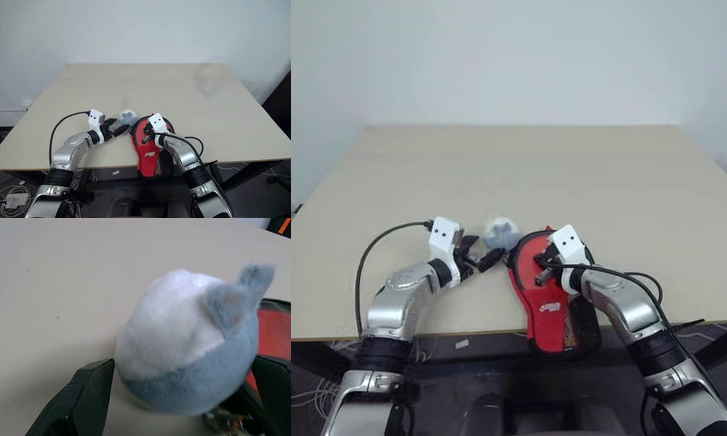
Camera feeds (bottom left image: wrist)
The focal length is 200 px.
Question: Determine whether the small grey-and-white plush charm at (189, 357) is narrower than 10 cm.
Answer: Yes.

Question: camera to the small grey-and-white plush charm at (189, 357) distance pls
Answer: Estimated at 70 mm.

